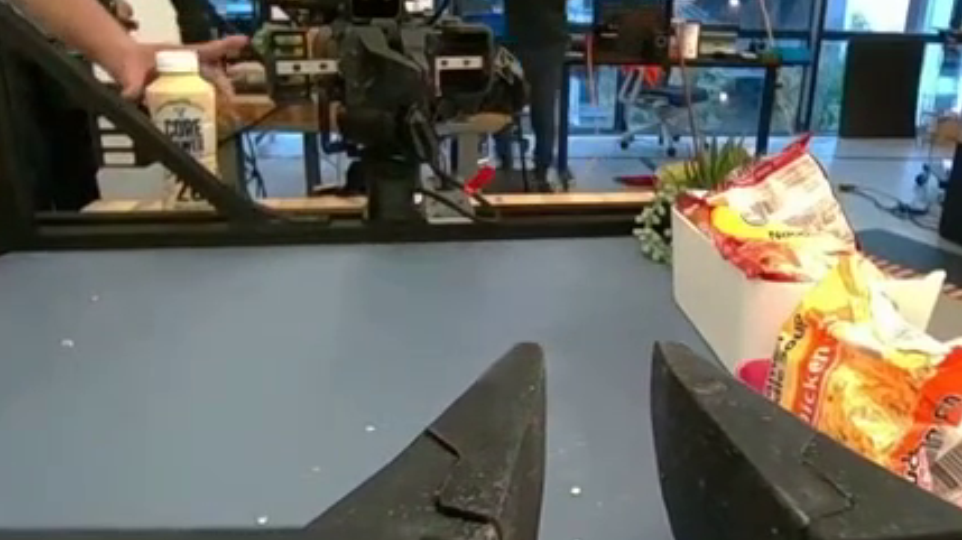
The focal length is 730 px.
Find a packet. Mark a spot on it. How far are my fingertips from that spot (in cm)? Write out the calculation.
Where the fingertips would meet: at (618, 382), depth ≈ 10.9 cm
Packet: at (871, 382), depth ≈ 29.2 cm
Forward = object depth - fingertip depth = 29.2 - 10.9 = 18.3 cm
Right of the fingertips ≈ 12.0 cm
Down from the fingertips ≈ 3.1 cm
Total distance = √(forward² + right² + down²) = √(18.3² + 12.0² + 3.1²) = 22.1 cm
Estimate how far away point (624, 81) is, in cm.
393.9
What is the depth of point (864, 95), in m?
4.284
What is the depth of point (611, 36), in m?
3.783
